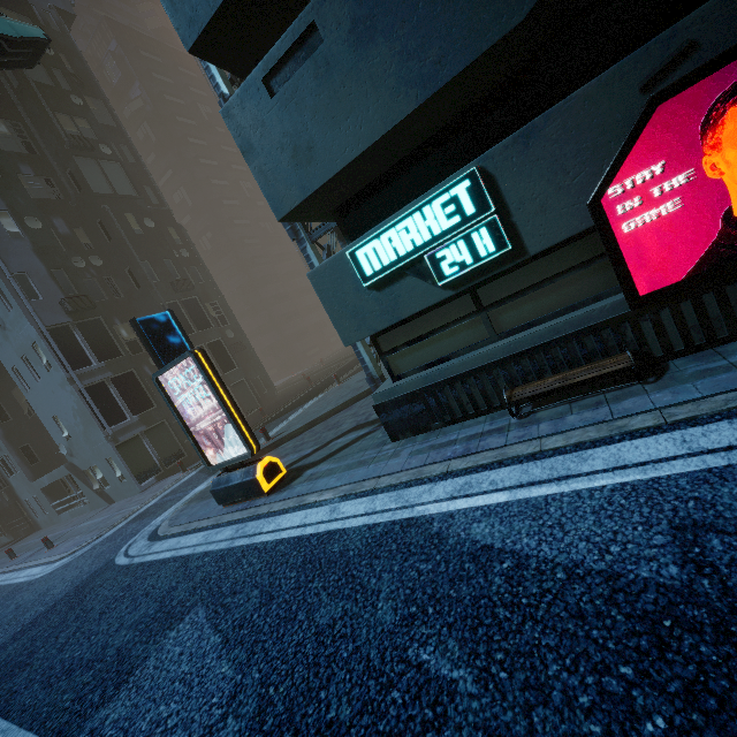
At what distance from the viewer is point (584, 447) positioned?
4113mm

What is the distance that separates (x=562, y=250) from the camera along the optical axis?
5191mm

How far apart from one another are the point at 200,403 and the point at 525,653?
11.2 metres

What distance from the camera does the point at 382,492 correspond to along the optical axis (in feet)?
18.0

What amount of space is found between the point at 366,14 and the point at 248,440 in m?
7.27

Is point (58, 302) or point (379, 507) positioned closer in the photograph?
point (379, 507)

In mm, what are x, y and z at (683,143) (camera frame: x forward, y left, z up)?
(4090, -3496, 2499)

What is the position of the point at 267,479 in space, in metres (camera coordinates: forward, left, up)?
(7.77, 2.12, -2.34)

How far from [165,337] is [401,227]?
29.7ft

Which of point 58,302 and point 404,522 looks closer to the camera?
point 404,522

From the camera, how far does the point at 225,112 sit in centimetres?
616

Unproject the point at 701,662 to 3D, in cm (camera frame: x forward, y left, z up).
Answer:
(192, -173, -153)

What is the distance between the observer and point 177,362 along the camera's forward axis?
25.2 ft

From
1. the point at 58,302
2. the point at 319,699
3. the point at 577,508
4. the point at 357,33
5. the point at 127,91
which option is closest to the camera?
the point at 319,699

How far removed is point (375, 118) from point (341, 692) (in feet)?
21.4

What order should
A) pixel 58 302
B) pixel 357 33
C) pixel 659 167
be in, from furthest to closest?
pixel 58 302 → pixel 357 33 → pixel 659 167

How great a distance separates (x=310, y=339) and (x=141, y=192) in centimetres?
3362

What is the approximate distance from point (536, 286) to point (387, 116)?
3211mm

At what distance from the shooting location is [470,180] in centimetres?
494

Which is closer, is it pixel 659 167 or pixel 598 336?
pixel 659 167

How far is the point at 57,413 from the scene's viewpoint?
17.8m

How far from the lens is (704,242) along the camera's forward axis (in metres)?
4.30

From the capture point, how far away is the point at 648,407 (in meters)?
4.08
